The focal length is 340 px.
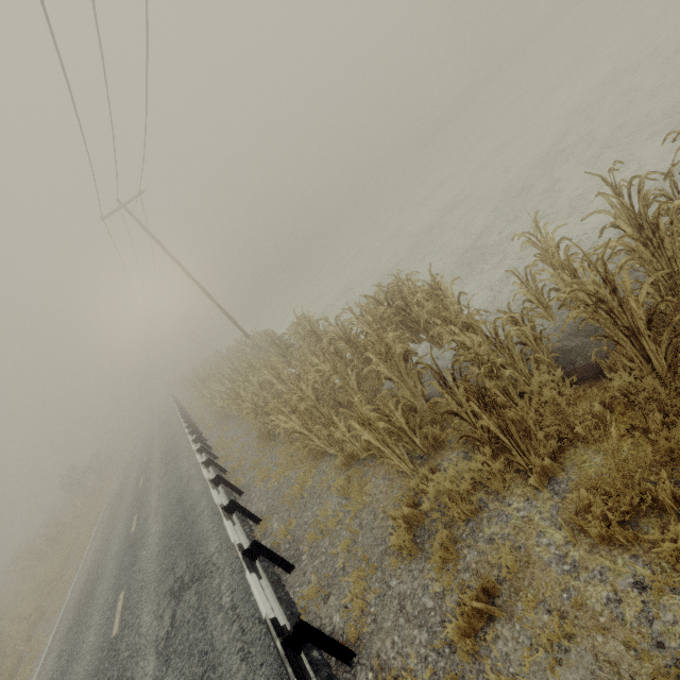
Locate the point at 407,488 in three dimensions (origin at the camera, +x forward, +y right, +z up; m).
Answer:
(5.29, 1.05, -2.31)

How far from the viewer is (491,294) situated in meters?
8.24

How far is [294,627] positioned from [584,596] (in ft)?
9.48

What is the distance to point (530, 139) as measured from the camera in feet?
51.5

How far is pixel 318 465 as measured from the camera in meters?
7.56

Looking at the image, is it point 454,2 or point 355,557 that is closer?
point 355,557

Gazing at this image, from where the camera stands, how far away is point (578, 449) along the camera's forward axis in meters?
4.02

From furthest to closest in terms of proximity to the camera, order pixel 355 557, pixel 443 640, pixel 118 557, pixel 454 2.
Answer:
1. pixel 454 2
2. pixel 118 557
3. pixel 355 557
4. pixel 443 640

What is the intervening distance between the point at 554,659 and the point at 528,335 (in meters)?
3.63

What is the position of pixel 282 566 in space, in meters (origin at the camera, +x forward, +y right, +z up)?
(5.69, -0.97, -3.80)

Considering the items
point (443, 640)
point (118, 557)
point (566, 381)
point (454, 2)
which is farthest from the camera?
point (454, 2)

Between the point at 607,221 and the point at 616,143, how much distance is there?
4.16m

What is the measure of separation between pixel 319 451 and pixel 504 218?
9.37 metres

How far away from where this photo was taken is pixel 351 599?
461 centimetres

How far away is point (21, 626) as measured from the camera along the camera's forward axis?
1459 cm

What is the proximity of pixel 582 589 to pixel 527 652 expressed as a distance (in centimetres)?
74

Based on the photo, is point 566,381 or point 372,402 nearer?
point 566,381

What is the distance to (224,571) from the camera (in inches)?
273

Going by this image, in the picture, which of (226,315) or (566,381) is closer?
(566,381)

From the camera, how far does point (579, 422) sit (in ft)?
13.6

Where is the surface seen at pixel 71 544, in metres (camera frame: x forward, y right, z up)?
(22.31, -17.61, -13.42)
